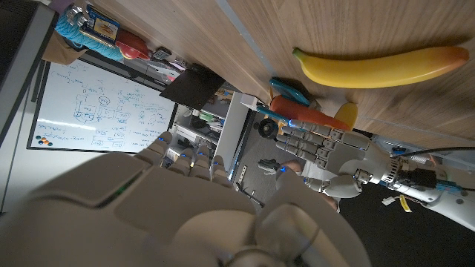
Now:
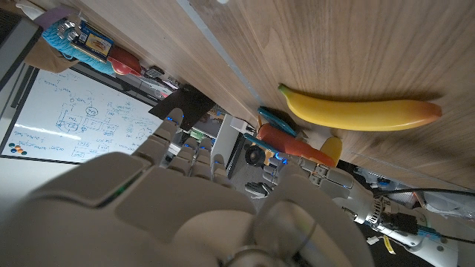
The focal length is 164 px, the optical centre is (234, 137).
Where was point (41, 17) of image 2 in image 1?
[54, 3]
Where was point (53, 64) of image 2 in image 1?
[63, 55]
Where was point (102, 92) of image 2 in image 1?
[111, 80]
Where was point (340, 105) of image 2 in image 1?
[358, 63]
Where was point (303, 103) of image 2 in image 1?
[319, 66]
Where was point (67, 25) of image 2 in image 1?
[75, 10]
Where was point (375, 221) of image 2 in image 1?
[391, 180]
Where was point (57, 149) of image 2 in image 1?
[78, 139]
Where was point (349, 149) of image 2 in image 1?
[365, 115]
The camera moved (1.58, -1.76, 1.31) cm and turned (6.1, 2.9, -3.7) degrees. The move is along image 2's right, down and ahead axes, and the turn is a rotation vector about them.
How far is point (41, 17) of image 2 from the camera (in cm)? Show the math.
In image 1: (54, 3)
Lens distortion: small, but non-square pixels can throw off triangulation
Depth ≈ 30.0 cm
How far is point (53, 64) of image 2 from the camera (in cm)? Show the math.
In image 1: (63, 55)
Lens distortion: small, but non-square pixels can throw off triangulation
Depth ≈ 123.7 cm
